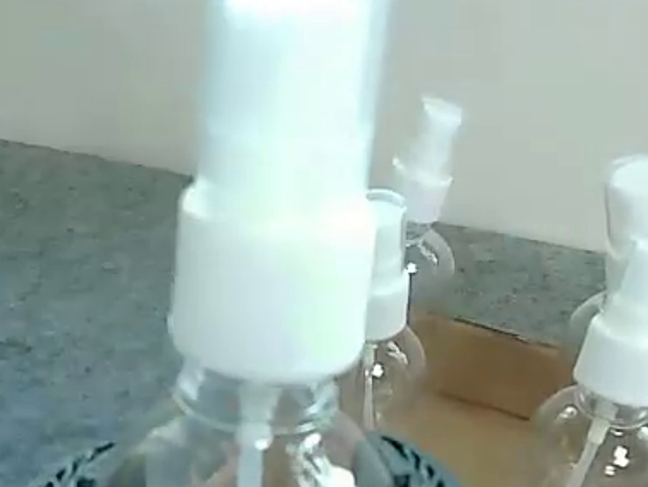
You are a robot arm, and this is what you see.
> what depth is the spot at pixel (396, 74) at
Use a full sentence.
The image puts the spot at pixel (396, 74) at a depth of 18.1 in.
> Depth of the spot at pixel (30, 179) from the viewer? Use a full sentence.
The z-distance from the camera to the spot at pixel (30, 179) is 21.0 in.
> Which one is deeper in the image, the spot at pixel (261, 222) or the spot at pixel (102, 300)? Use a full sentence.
Of the spot at pixel (102, 300) and the spot at pixel (261, 222), the more distant from the viewpoint is the spot at pixel (102, 300).
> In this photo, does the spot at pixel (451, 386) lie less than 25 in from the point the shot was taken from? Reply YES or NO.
YES
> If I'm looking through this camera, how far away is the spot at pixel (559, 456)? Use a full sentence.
The spot at pixel (559, 456) sits 8.6 in from the camera.
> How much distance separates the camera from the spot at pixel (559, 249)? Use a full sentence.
The image puts the spot at pixel (559, 249) at a depth of 18.1 in.
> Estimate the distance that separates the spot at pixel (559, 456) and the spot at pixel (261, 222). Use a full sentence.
In the real scene, the spot at pixel (559, 456) and the spot at pixel (261, 222) are separated by 6.8 in, point to point.
